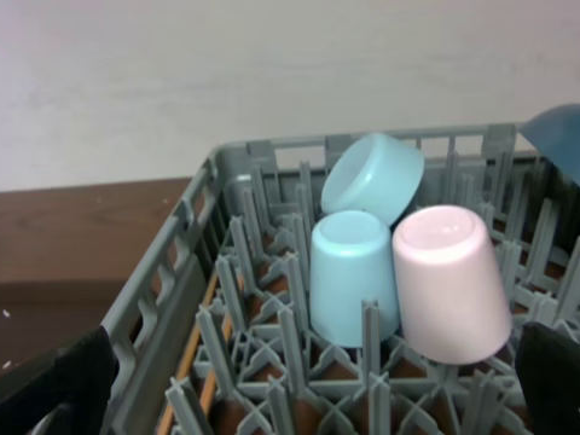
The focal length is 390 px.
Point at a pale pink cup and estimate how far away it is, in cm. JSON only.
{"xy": [454, 307], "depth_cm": 23.2}
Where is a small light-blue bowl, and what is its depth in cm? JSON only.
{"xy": [373, 180], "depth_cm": 35.0}
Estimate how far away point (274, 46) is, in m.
0.537
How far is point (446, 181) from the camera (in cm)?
47.4
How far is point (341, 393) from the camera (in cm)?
27.8
